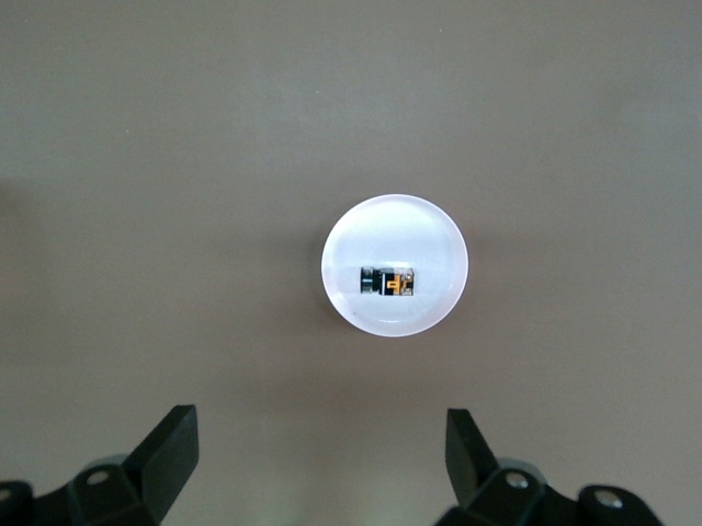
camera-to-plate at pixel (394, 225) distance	53.9 cm
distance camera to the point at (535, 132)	51.7 cm
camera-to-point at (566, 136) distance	51.8 cm
